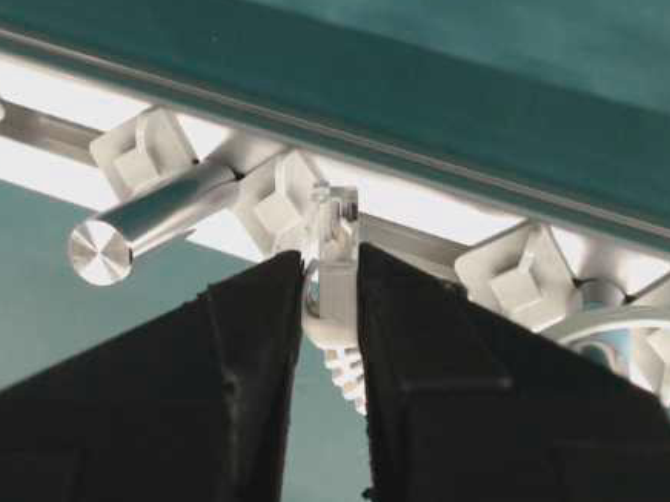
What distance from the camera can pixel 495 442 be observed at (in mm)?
81

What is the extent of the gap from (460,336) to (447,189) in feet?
0.331

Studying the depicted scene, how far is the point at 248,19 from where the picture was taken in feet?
0.772

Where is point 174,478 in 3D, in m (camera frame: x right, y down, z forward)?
(-0.012, 0.017, 0.076)

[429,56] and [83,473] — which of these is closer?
[83,473]

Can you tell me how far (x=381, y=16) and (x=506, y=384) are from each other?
0.150 meters

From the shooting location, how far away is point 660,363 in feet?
0.635

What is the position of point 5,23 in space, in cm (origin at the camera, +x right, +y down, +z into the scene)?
(-8.3, -5.8, 25.2)

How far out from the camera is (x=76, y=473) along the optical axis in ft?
0.248

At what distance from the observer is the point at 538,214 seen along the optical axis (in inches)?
7.83

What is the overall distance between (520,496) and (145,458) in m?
0.029

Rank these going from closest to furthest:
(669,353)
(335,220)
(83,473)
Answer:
(83,473) → (335,220) → (669,353)

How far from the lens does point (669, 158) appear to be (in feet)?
0.712

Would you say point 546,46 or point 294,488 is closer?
point 546,46

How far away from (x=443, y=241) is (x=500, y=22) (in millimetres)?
52

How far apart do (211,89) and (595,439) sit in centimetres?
17.3

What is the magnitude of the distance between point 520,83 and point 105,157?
93mm

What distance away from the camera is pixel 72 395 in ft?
0.290

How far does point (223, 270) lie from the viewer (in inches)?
10.06

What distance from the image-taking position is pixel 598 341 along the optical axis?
0.165 m

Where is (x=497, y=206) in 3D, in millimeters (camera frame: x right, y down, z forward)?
(33, -9, 200)

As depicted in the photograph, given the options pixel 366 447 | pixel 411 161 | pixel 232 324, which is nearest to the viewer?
pixel 232 324

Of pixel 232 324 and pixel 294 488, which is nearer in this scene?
pixel 232 324
